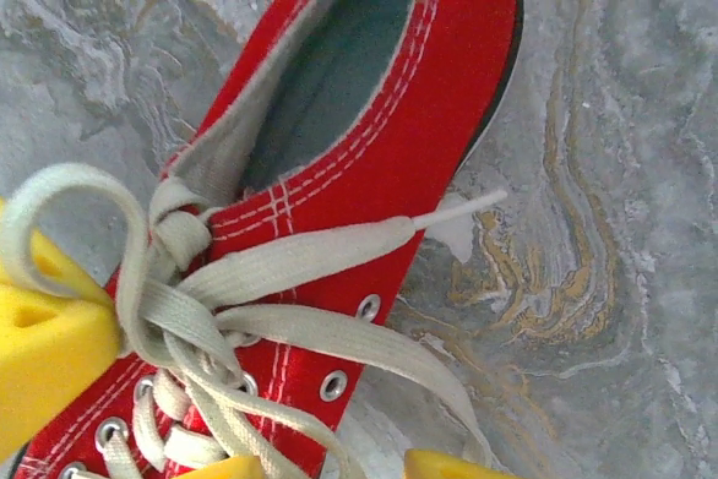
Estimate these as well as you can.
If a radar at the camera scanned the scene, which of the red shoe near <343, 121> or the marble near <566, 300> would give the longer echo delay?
the marble

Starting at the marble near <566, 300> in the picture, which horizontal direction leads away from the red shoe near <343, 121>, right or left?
right

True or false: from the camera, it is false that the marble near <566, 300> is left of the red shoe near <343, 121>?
true

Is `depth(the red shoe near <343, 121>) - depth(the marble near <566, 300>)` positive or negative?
negative

